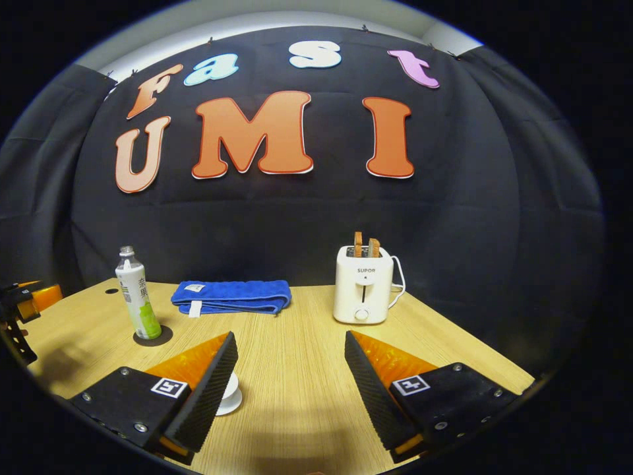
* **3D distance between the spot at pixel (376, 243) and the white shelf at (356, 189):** Not in view
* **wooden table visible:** Y
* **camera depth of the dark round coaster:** 31.4cm
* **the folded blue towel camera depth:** 48.8cm
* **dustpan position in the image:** Not in frame
